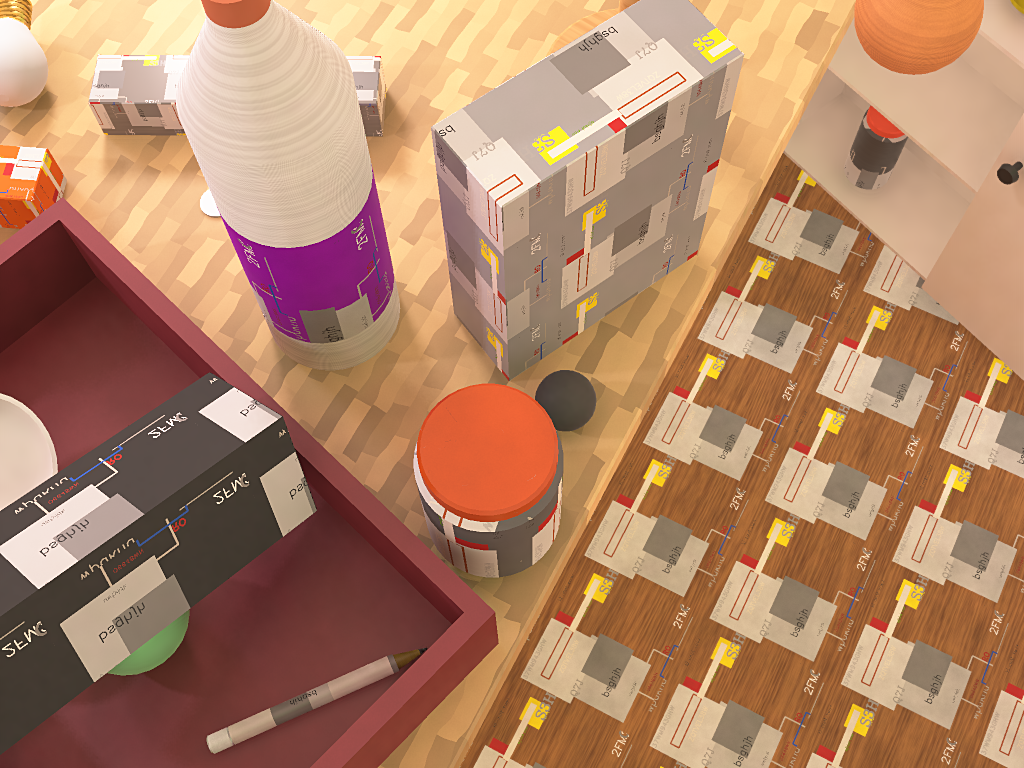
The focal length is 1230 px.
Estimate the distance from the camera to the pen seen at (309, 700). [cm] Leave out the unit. 70.1
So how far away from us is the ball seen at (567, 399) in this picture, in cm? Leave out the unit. 75.0
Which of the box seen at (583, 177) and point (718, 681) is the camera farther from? point (718, 681)
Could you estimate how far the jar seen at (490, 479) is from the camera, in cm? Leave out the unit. 64.7
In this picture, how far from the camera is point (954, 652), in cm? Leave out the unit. 166.0
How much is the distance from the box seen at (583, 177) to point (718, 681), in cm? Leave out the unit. 115.4
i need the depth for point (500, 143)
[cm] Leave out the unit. 62.5
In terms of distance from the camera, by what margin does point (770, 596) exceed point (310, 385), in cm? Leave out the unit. 89.7
